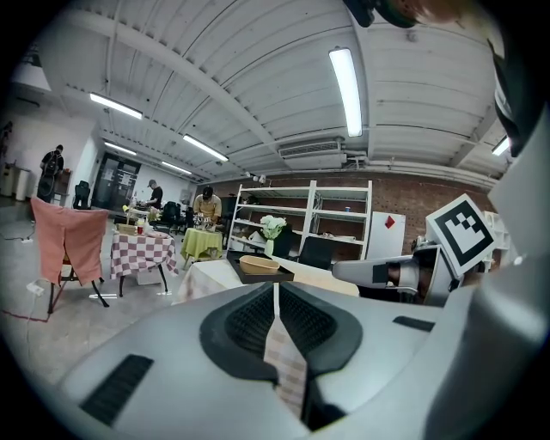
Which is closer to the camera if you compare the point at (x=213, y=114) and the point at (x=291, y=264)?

That's the point at (x=291, y=264).

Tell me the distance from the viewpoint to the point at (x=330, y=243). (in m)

Looks like 1.84 m.

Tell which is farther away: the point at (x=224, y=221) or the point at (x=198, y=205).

The more distant is the point at (x=224, y=221).

